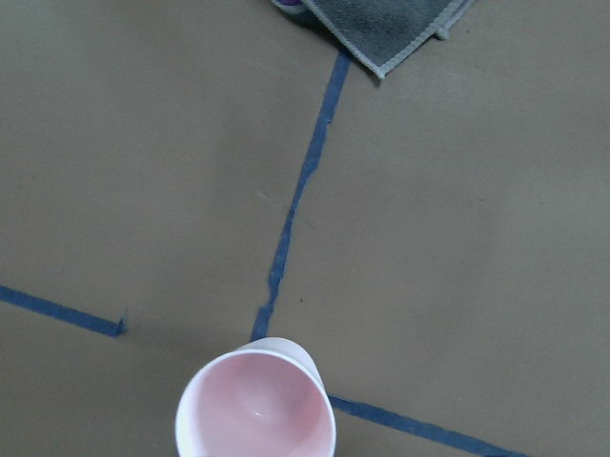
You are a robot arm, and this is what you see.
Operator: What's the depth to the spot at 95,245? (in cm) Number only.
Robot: 30.7
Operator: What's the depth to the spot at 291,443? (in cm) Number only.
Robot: 26.8
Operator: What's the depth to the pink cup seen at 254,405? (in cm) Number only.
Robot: 27.7
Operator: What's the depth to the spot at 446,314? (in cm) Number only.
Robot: 29.3
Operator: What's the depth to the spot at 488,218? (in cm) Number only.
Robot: 29.6
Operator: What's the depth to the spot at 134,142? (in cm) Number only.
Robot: 31.0
